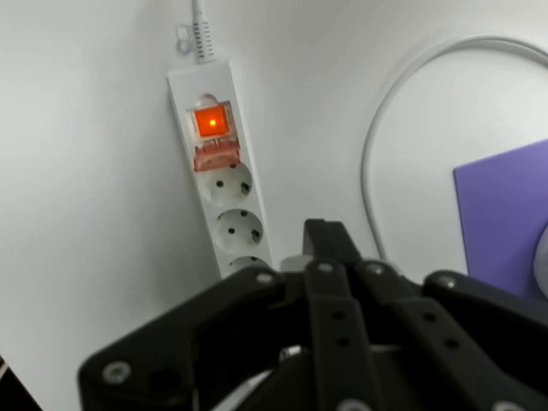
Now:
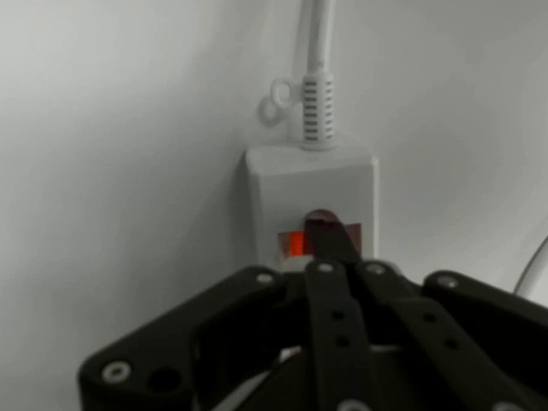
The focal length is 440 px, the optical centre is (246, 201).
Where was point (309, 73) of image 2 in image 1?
[194, 18]
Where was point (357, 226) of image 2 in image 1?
[228, 103]
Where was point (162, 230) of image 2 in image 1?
[130, 127]
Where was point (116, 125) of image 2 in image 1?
[94, 63]
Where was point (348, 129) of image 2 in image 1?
[231, 52]
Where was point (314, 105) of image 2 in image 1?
[199, 36]
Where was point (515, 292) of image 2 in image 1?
[361, 152]
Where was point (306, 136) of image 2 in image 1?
[199, 55]
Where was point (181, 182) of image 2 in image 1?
[137, 95]
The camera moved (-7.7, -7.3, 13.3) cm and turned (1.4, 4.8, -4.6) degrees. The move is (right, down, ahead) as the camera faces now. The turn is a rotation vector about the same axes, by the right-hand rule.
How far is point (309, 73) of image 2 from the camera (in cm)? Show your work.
In image 1: (194, 18)
Lens distortion: small
With the camera's turn undone = (194, 18) rotated by (-1.4, -4.8, 4.6) degrees = (171, 23)
Parallax in x = 171 - 309 = -138 px
Pixels from centre = 171 - 246 = -75 px
Depth = (focal length · move right - pixels from centre · move ahead) / parallax = (440 · (-7.7) - (-75) · 13.3) / (-138) = (-3388 - (-997.5)) / (-138) = -2390.5 / (-138) = 17.3 cm
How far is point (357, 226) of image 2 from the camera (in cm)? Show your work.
In image 1: (228, 103)
Lens distortion: small
With the camera's turn undone = (228, 103) rotated by (-1.4, -4.8, 4.6) degrees = (199, 111)
Parallax in x = 199 - 357 = -158 px
Pixels from centre = 199 - 246 = -47 px
Depth = (focal length · move right - pixels from centre · move ahead) / parallax = (440 · (-7.7) - (-47) · 13.3) / (-158) = (-3388 - (-625.1)) / (-158) = -2762.9 / (-158) = 17.5 cm
